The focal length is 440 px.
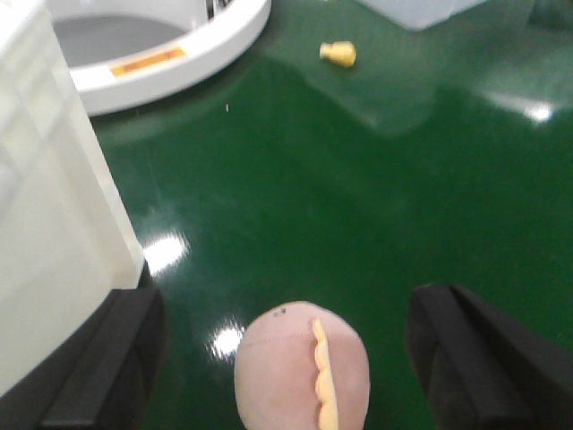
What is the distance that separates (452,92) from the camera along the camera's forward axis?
20.39 inches

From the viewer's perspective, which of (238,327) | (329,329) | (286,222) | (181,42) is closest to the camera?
(329,329)

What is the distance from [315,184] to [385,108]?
0.142 metres

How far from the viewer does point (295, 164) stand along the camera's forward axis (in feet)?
1.438

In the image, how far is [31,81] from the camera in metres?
0.188

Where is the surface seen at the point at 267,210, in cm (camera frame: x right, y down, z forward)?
(-1.8, 0.8, 40.0)

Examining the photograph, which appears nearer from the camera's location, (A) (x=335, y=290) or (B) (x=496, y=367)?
(B) (x=496, y=367)

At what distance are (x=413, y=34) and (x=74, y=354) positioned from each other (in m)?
0.612

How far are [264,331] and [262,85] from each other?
14.35 inches

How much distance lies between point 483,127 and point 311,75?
0.203 meters

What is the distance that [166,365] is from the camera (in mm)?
306

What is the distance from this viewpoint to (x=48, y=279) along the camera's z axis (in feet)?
0.730

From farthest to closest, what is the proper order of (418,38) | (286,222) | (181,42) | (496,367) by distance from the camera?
(418,38) > (181,42) > (286,222) > (496,367)

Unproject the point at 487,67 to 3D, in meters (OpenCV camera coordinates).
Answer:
(0.247, -0.166, 0.553)

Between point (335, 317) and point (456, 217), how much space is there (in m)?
0.228

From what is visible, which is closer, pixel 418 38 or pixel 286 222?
pixel 286 222

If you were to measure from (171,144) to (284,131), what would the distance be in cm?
11.7

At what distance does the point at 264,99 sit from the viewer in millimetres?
501

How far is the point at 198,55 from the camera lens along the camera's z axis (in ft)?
1.609

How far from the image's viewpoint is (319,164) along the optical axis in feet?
1.441

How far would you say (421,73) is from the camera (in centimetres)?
54.1

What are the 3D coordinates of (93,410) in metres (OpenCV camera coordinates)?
(-0.031, 0.033, 0.071)

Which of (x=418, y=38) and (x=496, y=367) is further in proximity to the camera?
(x=418, y=38)
